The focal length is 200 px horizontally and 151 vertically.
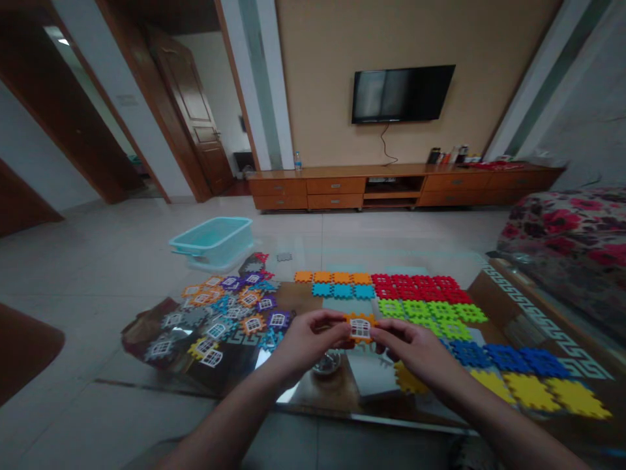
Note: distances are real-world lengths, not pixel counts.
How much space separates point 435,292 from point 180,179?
2.809 meters

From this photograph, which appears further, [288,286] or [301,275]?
[288,286]

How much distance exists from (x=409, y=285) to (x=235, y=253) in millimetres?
548

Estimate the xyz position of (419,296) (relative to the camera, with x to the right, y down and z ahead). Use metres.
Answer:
(0.269, 0.206, 0.515)

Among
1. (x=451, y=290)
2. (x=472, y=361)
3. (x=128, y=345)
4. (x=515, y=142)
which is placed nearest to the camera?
(x=472, y=361)

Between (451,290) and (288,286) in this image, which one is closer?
(451,290)

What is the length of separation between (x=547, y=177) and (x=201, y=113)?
11.420 feet

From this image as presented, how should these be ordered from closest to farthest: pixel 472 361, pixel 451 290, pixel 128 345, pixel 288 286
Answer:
pixel 472 361 → pixel 451 290 → pixel 128 345 → pixel 288 286

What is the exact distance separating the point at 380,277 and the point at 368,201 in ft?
4.983

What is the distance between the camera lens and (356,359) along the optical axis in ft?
1.800

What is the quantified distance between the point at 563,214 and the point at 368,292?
3.191 feet

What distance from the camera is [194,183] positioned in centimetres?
239.7

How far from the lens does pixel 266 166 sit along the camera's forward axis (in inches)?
79.84

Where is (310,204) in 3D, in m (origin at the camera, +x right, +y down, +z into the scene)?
(-0.022, -0.382, 1.947)

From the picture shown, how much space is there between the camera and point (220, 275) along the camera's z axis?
0.636m

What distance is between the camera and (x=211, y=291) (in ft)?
1.856

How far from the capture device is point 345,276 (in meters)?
0.597

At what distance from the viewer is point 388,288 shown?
1.791 ft

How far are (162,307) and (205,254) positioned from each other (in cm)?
38.7

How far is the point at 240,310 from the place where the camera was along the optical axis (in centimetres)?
50.4

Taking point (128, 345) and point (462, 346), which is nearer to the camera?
point (462, 346)

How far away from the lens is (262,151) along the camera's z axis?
1972 mm

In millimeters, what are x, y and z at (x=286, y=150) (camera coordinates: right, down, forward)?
(-253, -1049, 1891)
